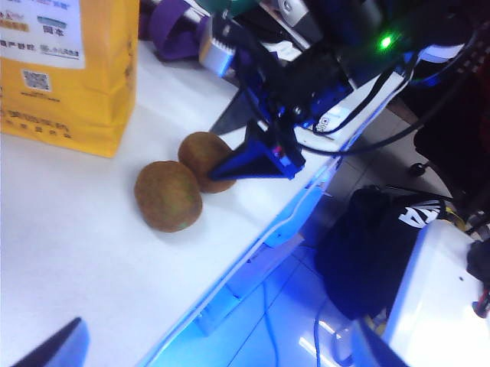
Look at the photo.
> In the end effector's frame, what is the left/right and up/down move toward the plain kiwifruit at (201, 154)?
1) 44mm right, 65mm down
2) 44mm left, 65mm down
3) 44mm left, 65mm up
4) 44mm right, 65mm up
2)
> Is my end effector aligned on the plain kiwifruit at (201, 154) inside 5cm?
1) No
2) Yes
1)
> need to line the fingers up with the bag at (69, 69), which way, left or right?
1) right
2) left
2)
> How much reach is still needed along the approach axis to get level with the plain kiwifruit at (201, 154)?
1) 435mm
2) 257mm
2)
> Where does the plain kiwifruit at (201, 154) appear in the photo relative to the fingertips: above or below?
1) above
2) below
1)
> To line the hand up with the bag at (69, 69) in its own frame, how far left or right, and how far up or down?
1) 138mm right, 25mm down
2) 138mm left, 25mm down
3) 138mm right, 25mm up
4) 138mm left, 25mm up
4)
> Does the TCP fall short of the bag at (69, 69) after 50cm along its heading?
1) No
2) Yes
1)
